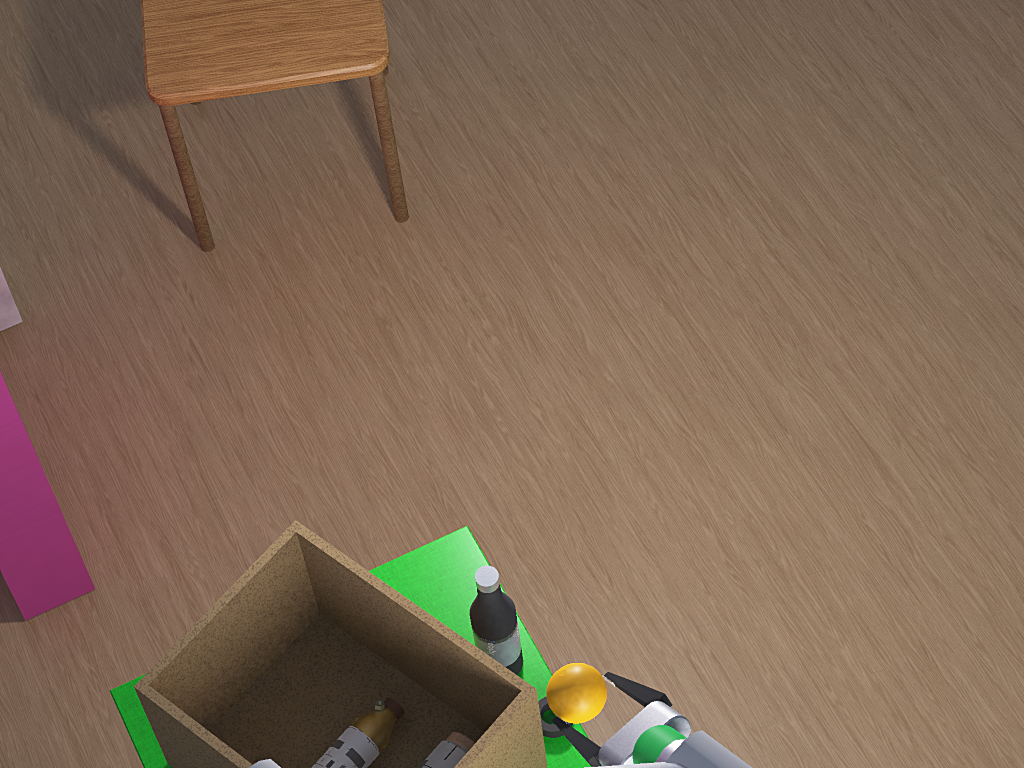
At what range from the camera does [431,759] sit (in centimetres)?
308.4

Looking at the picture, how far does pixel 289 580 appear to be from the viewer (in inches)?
124.58

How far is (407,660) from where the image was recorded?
3175 mm

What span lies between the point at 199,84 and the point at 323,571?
1.44 meters

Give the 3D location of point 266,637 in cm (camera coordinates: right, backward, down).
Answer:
(-32.4, -319.6, 33.4)

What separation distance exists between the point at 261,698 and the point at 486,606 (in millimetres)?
362

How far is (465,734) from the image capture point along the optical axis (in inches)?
124.83

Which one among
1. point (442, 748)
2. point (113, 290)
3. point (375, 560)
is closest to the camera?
point (442, 748)

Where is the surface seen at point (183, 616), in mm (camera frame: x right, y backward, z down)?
(-574, -4237, 406)

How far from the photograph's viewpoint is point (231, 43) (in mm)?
4366

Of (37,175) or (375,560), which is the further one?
(37,175)

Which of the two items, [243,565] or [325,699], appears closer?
[325,699]

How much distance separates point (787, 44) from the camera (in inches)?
192.03

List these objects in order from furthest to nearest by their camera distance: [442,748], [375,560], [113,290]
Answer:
[113,290], [375,560], [442,748]

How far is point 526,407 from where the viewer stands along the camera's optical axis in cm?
443.1

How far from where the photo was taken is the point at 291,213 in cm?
472.6

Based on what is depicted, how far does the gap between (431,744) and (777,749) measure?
1015 mm

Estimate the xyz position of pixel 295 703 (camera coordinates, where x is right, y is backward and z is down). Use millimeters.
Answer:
(-287, -3214, 424)

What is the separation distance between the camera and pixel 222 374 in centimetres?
452.2

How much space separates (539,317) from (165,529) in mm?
800

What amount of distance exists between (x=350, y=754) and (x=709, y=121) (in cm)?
203.2

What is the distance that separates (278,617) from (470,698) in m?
0.28

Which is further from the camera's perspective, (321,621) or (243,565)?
(243,565)
